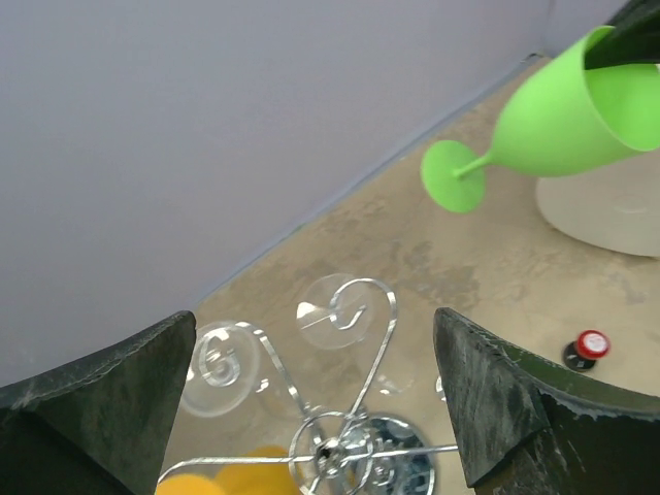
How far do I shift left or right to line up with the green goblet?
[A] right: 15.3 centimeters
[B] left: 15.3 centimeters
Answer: A
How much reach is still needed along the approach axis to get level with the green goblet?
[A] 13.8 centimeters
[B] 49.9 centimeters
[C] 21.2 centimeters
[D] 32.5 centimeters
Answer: A
